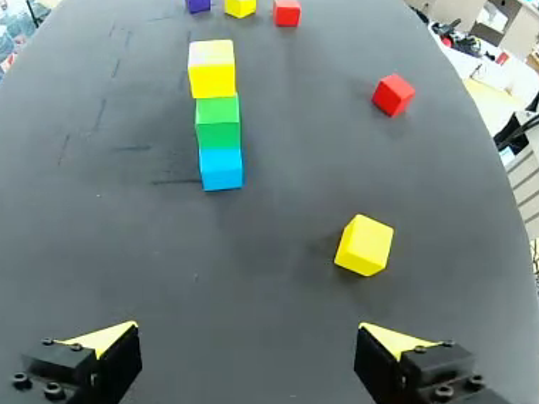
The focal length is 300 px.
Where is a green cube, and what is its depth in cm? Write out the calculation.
Position in the image: (215, 113)
Opposite edges: (217, 98), (217, 147)
Apparent span = 147 - 98 = 49 px
Actual span: about 3.4 cm
Depth = focal length * actual span / apparent span = 300 * 3.4 / 49 = 20.8 cm
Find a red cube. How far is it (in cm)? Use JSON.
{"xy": [393, 97], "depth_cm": 25.8}
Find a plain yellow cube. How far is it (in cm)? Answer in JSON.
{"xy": [212, 68], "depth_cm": 17.4}
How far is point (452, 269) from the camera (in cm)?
21.5
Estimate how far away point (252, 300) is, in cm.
20.6
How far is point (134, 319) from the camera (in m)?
0.197
